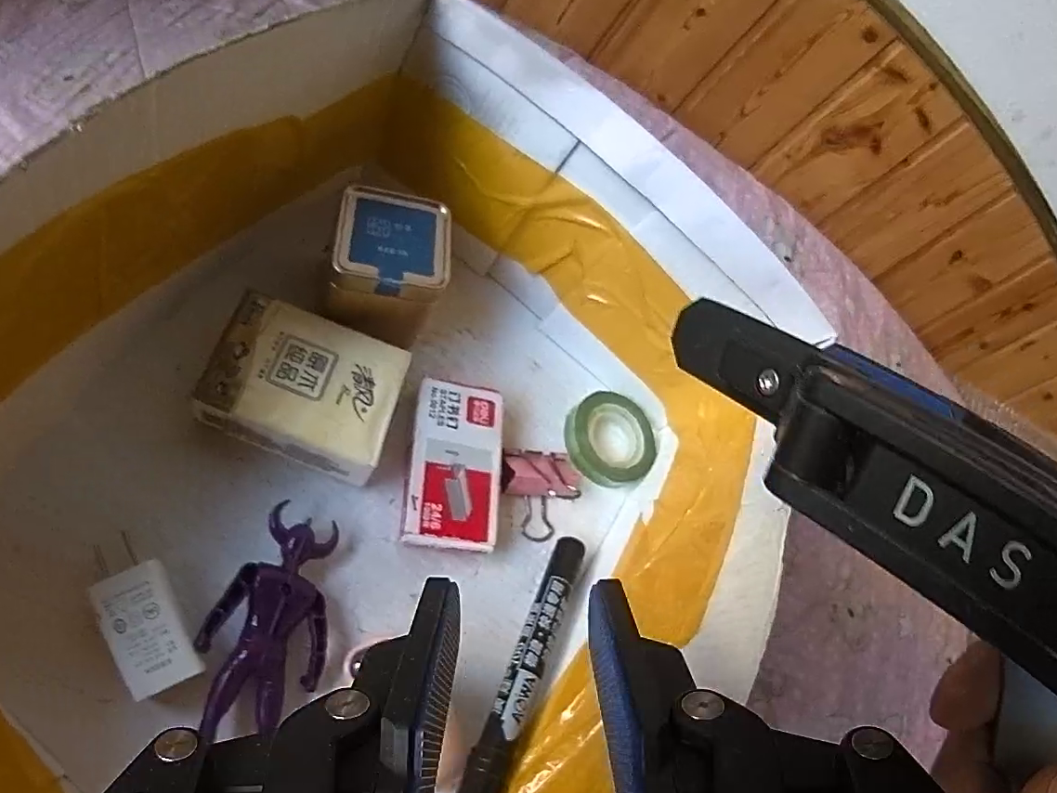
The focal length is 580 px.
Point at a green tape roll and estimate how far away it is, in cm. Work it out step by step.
Position in the image: (612, 441)
Edges: (601, 390), (619, 487)
Span in pixels = sqrt((619 - 601)^2 + (487 - 390)^2) = 99 px
Physical span ≈ 4.9 cm
Depth = focal length * physical span / span in pixels = 580 * 4.9 / 99 = 28.7 cm
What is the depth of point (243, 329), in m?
0.20
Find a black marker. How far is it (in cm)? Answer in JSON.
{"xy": [522, 682], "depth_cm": 20.3}
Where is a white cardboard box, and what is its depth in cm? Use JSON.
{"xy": [619, 139], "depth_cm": 19.3}
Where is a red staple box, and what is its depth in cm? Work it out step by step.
Position in the image: (457, 464)
Edges: (446, 549), (467, 385)
Span in pixels = sqrt((467 - 446)^2 + (549 - 385)^2) = 165 px
Physical span ≈ 7.0 cm
Depth = focal length * physical span / span in pixels = 580 * 7.0 / 165 = 24.6 cm
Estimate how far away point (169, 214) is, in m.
0.16
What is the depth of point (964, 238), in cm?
40.9
